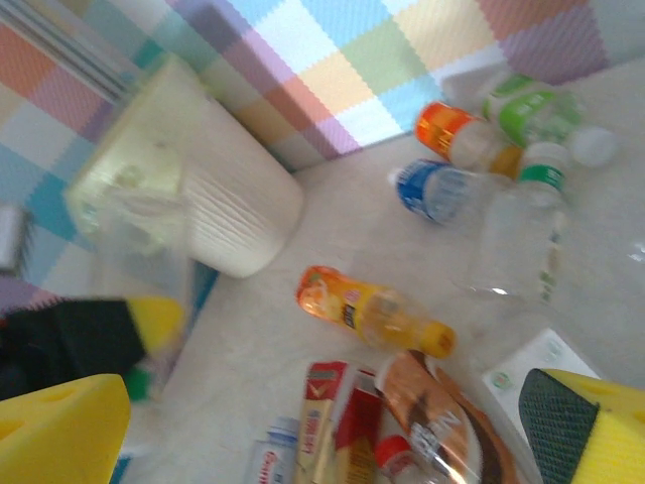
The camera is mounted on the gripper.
### what sideways move puts the gripper in line with the white cap at (592, 145)? Answer in a sentence.
My estimate is 23.6 cm right.

### which way to nudge the arm for the orange label at (439, 121), left or right
Tell me briefly.
Confirmed: right.

### Which way must you shift to be aligned with the white label at (547, 350): left or right? Tell me briefly.
Going by the photo, right.

### Quick one: fingertip distance to the orange juice bottle at (386, 318)? Tell me briefly.
Looks like 30.7 cm.

### What is the projected distance from the fingertips to the orange label at (439, 121) along the approach direction? Tell me briefly.
About 41.4 cm.

### By how much should the gripper move forward to bring its tips level with the white cap at (592, 145)? Tell me briefly.
27.8 cm in the pointing direction.

### Tell me how much farther the gripper must advance to line up with the white label at (547, 350). Tell me briefly.
14.0 cm more.

